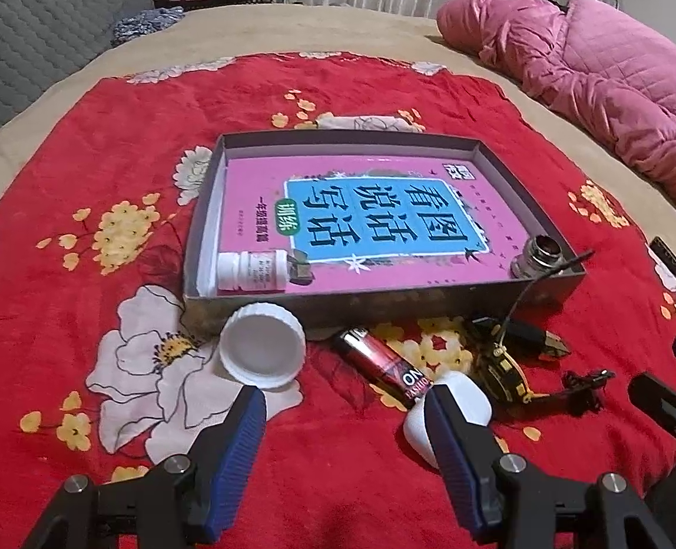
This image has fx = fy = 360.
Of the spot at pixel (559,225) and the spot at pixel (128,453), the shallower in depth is the spot at pixel (128,453).
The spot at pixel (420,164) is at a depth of 39.3 cm.
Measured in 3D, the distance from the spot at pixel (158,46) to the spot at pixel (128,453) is 101.5 cm.
